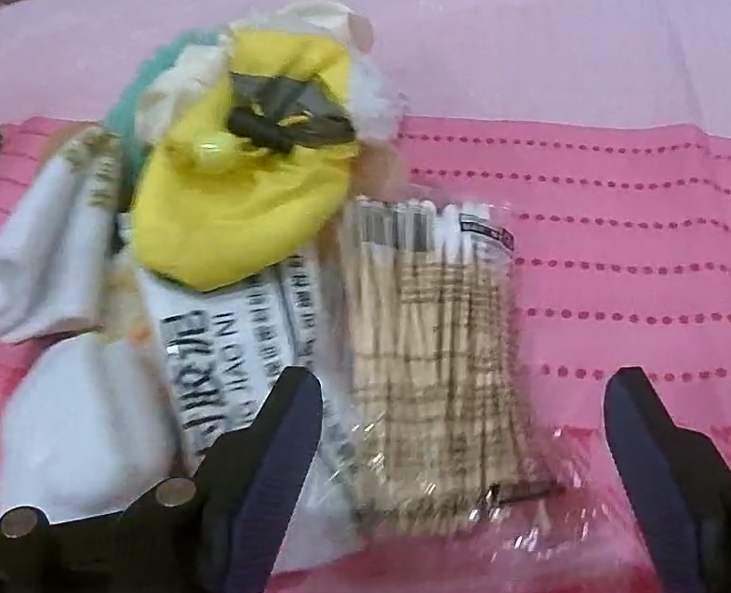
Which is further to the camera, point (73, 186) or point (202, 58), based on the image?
point (202, 58)

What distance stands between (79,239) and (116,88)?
0.198m

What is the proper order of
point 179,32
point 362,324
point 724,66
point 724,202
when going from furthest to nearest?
point 179,32
point 724,66
point 724,202
point 362,324

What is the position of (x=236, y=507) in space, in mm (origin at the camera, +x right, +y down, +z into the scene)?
(-19, 30, 77)

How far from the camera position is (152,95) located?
0.660 feet

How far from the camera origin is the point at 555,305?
0.573ft

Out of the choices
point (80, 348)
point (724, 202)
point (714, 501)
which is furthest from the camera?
point (724, 202)

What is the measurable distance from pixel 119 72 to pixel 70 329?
0.227 metres

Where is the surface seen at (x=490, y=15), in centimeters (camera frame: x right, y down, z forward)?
(6.4, -15.0, 27.6)

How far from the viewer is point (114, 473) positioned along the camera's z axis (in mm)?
108

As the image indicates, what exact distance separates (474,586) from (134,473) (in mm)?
86

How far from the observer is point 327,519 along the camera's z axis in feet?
0.454

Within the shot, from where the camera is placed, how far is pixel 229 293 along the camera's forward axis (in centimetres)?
15.4

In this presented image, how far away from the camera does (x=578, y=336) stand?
16.7 cm

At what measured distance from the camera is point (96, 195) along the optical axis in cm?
16.3

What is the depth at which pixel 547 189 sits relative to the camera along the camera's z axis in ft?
0.663

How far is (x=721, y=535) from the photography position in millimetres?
65

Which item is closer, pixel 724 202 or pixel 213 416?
pixel 213 416

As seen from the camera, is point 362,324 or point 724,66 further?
point 724,66

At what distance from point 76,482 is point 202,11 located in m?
0.333

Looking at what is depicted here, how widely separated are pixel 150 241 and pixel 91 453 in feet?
0.193

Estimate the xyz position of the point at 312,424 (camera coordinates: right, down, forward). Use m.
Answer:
(-0.011, 0.024, 0.108)

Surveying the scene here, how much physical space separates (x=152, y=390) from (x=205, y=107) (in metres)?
0.079
